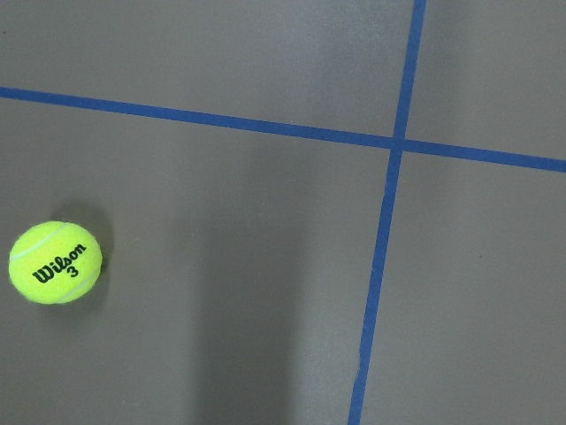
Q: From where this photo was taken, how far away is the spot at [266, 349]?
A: It's roughly 0.359 meters from the lens.
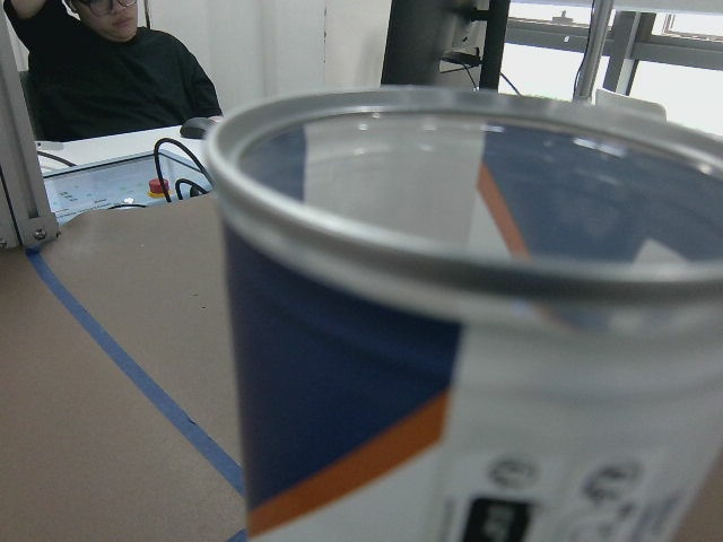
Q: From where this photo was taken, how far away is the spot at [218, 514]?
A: It's roughly 0.254 meters from the lens.
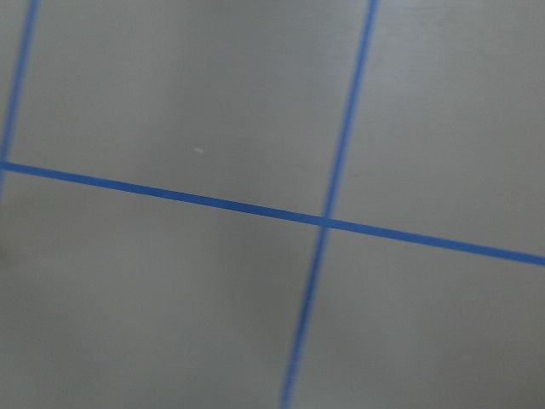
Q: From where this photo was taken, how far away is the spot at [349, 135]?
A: It's roughly 0.443 meters from the lens.
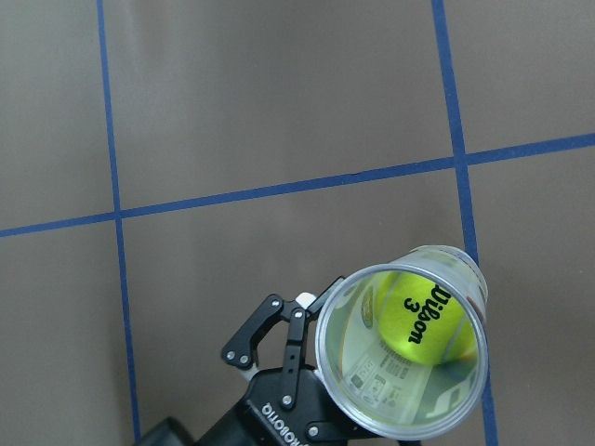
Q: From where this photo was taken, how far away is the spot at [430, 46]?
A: It's roughly 0.382 meters from the lens.
